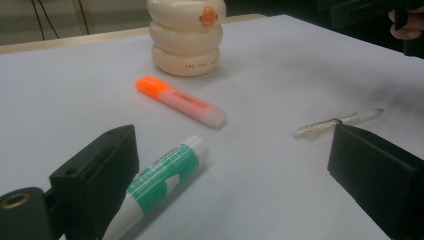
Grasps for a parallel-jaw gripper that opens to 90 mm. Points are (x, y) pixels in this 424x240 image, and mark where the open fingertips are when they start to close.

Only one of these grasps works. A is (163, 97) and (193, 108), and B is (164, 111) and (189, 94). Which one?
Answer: B

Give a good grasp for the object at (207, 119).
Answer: [[174, 121], [229, 109]]

